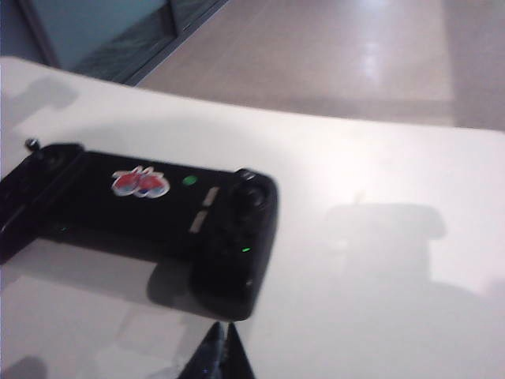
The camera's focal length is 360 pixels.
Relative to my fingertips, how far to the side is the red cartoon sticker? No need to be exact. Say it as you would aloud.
Nine centimetres to the left
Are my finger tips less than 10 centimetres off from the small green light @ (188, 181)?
Nope
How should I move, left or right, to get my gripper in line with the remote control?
Left
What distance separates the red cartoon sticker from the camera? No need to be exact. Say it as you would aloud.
Twenty-eight centimetres
